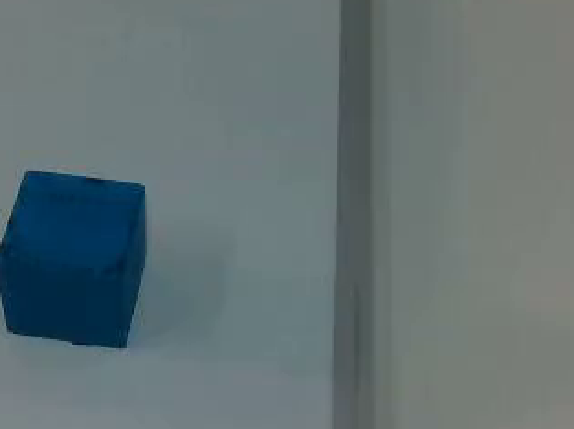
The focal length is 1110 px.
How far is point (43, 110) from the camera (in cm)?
54.3
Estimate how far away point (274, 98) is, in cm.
55.0
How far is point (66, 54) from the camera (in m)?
0.571
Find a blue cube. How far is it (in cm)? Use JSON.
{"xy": [70, 257], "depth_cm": 41.8}
